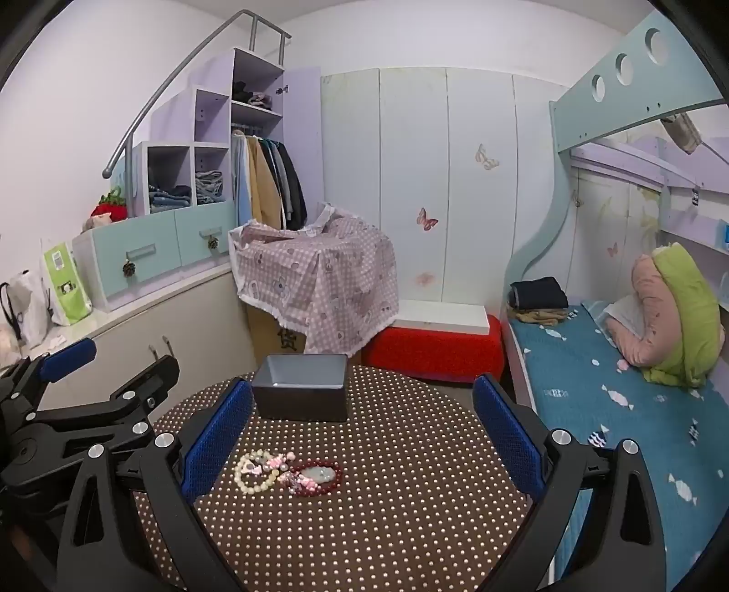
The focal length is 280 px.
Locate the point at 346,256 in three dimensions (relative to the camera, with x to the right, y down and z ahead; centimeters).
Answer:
(-5.3, -19.4, 115.9)

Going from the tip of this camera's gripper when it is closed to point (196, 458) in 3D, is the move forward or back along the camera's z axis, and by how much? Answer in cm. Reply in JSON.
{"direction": "back", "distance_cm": 6.6}

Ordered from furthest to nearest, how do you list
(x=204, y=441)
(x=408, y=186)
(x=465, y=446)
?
1. (x=408, y=186)
2. (x=465, y=446)
3. (x=204, y=441)

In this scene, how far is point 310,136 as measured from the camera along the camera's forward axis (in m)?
1.476

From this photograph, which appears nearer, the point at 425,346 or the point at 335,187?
the point at 425,346

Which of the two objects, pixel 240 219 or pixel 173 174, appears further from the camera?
pixel 240 219

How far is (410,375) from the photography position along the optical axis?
1.535 metres

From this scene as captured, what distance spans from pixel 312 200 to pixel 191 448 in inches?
67.15

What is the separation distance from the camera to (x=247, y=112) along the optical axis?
48.24 inches

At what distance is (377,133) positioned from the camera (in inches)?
56.18

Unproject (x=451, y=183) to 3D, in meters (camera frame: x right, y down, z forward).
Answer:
(0.516, -0.668, 1.417)

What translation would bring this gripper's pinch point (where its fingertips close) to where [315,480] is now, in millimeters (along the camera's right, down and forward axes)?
(-54, 181, 167)

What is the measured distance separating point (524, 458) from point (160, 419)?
53.2 cm

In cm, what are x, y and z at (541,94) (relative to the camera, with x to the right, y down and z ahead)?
(103.4, -118.7, 101.4)

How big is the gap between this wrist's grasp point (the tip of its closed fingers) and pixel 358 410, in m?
0.327

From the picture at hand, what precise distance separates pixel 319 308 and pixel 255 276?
0.343m

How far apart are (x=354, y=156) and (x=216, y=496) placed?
1688mm

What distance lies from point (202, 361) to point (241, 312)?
307 millimetres

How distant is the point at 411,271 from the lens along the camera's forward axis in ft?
5.495

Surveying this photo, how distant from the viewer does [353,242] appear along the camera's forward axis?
1240mm

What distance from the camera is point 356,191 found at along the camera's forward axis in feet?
5.234

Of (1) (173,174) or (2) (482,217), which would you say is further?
(2) (482,217)

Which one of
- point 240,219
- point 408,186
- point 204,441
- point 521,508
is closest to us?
point 204,441

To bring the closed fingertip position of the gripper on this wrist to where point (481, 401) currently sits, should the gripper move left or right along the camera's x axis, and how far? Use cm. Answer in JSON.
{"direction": "right", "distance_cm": 5.0}

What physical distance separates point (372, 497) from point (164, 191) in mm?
1176

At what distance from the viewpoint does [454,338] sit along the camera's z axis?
1.371m

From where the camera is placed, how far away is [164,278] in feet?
2.998
